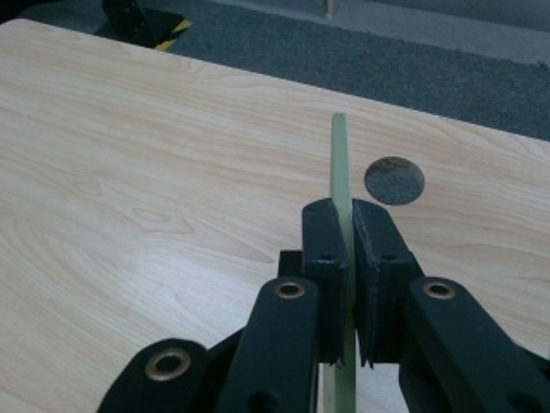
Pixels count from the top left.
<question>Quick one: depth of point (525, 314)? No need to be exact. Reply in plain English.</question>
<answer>Around 23 cm.</answer>
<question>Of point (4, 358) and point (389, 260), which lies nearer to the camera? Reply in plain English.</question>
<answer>Point (389, 260), by the look of it.</answer>
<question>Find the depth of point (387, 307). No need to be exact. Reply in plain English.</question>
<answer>The depth is 8 cm.</answer>
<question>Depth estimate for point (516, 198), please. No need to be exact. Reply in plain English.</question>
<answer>Looks like 28 cm.</answer>
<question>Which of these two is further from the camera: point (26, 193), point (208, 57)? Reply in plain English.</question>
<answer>Point (208, 57) is the more distant one.</answer>
